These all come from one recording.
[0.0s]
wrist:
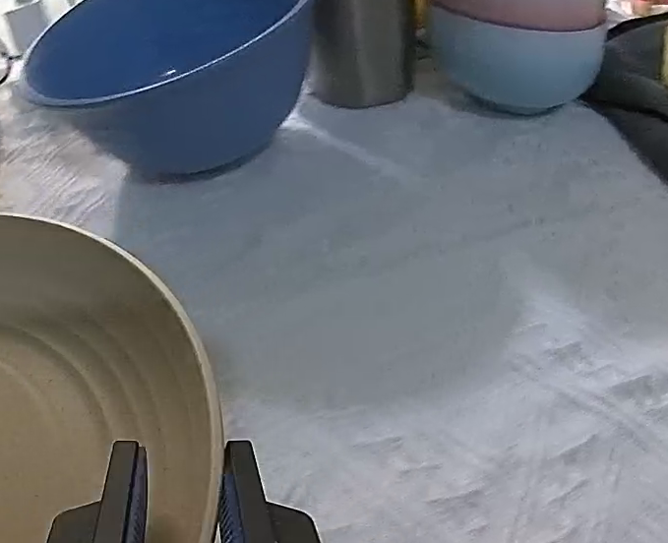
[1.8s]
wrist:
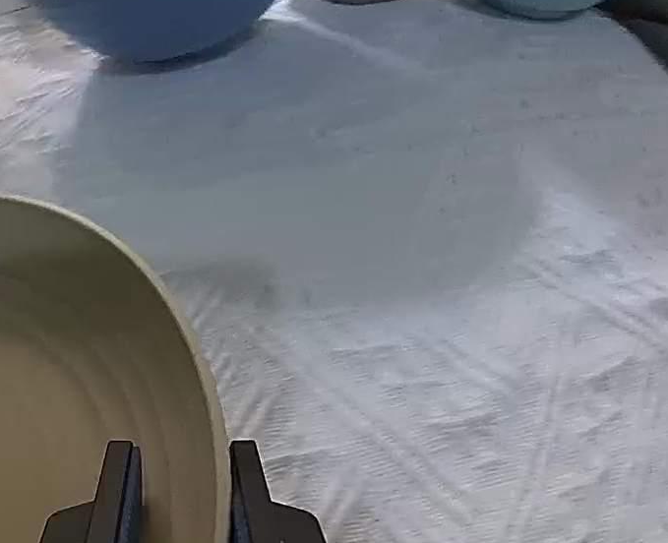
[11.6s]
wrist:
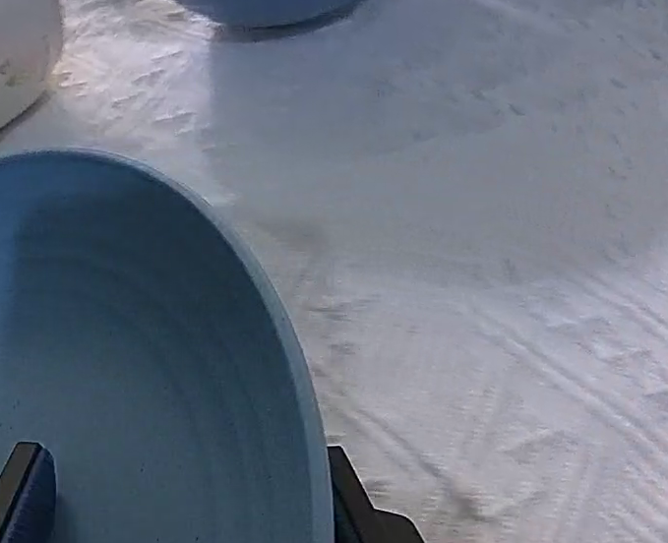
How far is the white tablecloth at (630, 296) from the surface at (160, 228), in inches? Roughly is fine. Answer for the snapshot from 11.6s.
5 in or so.

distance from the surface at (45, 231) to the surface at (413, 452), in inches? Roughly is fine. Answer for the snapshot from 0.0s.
Roughly 5 in in a straight line.

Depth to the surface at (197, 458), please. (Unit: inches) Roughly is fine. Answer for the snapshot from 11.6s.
Looks like 5 in.

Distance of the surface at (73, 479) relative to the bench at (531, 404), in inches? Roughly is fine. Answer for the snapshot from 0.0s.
My estimate is 6 in.

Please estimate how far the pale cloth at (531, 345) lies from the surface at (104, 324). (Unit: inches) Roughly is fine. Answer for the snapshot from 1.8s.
They're about 5 in apart.

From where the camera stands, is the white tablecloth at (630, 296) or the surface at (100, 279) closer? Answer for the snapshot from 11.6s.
Pretty sure it's the surface at (100, 279).

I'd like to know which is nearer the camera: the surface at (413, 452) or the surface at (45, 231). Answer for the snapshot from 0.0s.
That would be the surface at (45, 231).

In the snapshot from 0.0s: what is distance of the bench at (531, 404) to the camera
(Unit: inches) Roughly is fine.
It's 8 in away.

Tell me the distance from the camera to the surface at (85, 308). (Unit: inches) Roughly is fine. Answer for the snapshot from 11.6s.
The surface at (85, 308) sits about 6 in away.

